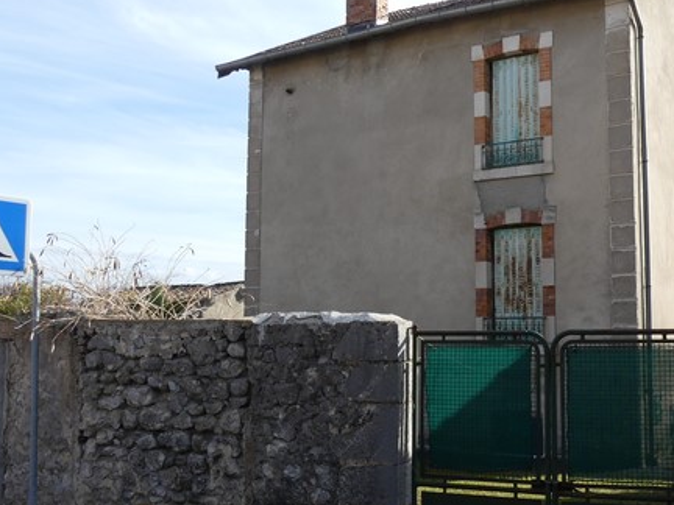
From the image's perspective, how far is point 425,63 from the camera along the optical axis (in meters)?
13.0

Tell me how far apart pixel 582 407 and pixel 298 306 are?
9.09m

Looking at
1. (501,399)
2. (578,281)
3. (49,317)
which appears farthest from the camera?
(578,281)

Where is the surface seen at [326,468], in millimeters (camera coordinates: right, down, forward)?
(-69, 1511, 5580)

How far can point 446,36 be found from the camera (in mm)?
12843

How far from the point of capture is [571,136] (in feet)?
37.7

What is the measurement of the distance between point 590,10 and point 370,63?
3.73 meters

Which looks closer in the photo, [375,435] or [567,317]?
[375,435]

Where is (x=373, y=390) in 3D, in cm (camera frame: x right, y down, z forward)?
(25, 95, 546)

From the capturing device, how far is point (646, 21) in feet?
39.3

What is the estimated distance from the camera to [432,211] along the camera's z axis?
12570 millimetres

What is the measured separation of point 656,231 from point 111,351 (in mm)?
8252

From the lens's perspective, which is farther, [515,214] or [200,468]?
[515,214]

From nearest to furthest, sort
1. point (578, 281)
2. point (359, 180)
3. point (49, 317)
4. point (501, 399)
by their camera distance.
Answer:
point (501, 399) → point (49, 317) → point (578, 281) → point (359, 180)

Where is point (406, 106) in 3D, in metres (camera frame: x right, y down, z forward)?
(1.14, -2.38, 13.08)

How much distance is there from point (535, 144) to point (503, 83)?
1.22 m

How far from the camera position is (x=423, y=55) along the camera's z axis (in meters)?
13.1

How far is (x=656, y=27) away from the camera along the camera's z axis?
40.7 feet

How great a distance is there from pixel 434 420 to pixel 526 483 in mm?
741

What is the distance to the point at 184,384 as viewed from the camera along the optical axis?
20.4ft

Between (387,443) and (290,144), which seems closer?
(387,443)

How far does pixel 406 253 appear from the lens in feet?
41.8

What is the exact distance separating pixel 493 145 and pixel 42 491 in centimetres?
816
